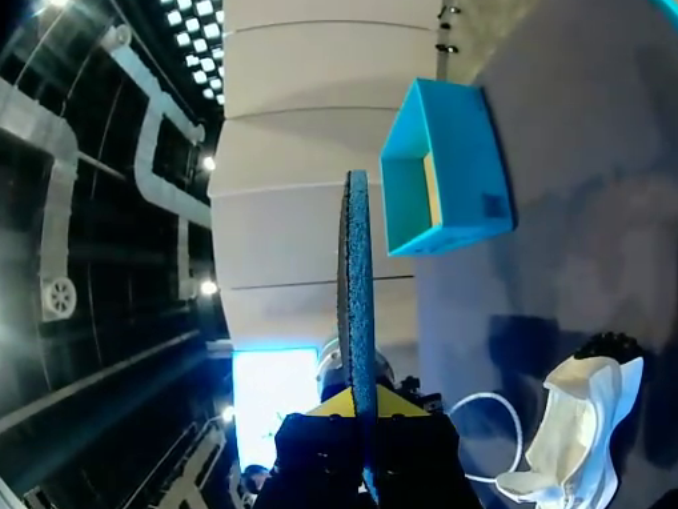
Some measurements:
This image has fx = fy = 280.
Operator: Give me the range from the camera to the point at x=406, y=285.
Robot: Close to 79.7 inches.
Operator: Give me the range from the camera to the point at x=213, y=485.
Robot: Close to 161.5 inches.
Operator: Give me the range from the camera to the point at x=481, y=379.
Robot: Close to 20.3 inches.
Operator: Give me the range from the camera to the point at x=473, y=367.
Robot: Close to 21.8 inches.
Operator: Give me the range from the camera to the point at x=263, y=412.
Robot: Close to 67.1 inches.
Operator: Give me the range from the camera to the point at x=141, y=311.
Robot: Close to 151.0 inches.
